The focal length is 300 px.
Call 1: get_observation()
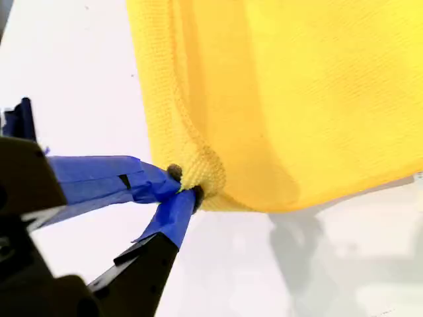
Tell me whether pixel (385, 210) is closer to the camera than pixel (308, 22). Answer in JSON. {"value": true}
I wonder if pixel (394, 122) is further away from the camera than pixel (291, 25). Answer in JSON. {"value": false}
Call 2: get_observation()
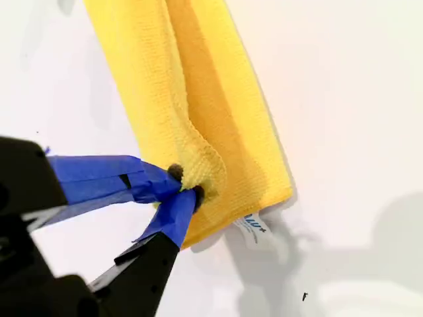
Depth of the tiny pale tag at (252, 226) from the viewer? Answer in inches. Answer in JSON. {"value_in": 6.6}
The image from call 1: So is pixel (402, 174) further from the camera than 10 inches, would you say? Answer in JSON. {"value": false}
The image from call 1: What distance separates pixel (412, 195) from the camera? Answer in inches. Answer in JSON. {"value_in": 6.0}
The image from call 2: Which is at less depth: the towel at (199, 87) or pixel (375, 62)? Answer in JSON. {"value": "pixel (375, 62)"}
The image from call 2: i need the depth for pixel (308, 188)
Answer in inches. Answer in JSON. {"value_in": 6.4}
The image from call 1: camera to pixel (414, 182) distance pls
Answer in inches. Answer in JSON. {"value_in": 6.0}
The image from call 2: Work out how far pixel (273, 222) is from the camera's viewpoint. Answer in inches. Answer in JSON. {"value_in": 6.7}
